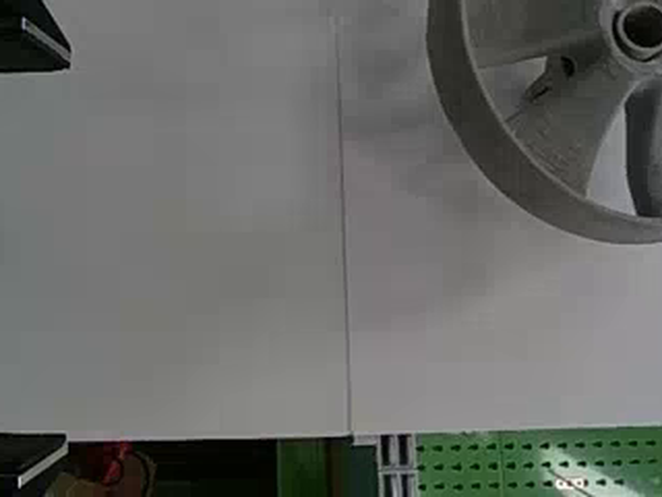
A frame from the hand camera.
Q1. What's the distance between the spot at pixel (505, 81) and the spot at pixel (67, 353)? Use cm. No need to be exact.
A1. 46cm

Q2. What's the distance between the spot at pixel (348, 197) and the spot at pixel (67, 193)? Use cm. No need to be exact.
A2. 25cm

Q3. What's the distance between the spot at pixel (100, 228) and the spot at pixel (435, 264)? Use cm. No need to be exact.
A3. 30cm

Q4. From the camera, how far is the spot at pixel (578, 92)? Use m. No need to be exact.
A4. 0.32m

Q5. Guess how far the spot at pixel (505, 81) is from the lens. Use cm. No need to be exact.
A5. 43cm

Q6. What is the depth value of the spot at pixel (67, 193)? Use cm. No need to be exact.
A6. 38cm

